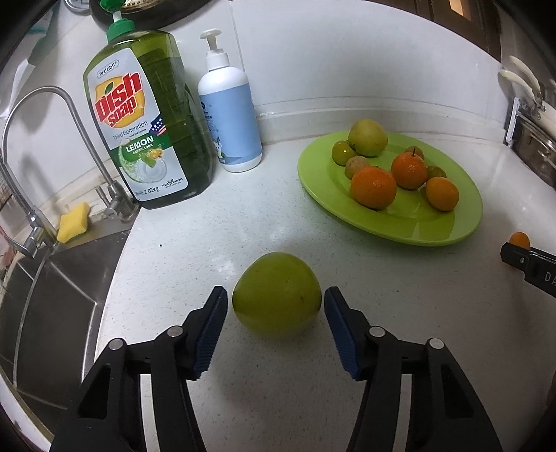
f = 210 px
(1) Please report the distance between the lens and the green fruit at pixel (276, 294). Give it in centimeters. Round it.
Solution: The depth is 10 cm.
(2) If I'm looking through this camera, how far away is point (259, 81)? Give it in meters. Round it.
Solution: About 0.25 m.
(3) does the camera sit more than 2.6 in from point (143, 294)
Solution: yep
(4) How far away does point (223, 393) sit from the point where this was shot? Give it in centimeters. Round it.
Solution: 10 cm.
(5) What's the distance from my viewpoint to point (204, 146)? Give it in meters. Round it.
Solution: I'd estimate 0.24 m.
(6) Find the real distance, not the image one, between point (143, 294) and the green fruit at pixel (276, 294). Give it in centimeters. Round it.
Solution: Close to 14 cm.
